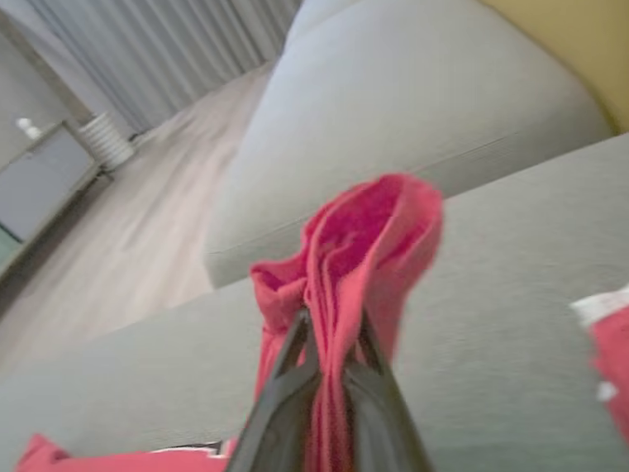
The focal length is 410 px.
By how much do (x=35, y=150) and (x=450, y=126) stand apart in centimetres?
270.2

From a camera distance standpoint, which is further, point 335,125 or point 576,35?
point 335,125

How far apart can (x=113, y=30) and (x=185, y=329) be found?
3753 millimetres

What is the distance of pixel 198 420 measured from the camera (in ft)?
0.888

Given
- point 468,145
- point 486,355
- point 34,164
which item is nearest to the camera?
point 486,355

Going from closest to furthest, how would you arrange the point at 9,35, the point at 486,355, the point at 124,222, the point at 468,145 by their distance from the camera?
the point at 486,355 < the point at 468,145 < the point at 124,222 < the point at 9,35

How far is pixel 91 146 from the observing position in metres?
2.999

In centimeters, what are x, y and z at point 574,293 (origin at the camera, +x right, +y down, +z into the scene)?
(14.1, 3.1, 21.3)

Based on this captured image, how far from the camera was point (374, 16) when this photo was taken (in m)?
0.993

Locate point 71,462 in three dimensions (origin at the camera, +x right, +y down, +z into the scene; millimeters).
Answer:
(-170, 157, 269)

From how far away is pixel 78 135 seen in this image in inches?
111.13

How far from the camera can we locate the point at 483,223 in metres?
0.298

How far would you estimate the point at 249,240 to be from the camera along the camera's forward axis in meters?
0.554

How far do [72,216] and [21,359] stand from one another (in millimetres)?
1543

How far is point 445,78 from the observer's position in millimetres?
561

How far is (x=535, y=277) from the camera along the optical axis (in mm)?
233

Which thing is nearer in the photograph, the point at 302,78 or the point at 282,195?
the point at 282,195

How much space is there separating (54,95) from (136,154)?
0.702 meters

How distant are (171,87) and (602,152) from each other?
3792 mm

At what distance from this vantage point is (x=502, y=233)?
0.911ft

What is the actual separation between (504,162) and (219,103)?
291.3 cm

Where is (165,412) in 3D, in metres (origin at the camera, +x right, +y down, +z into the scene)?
(-0.111, 0.131, 0.294)
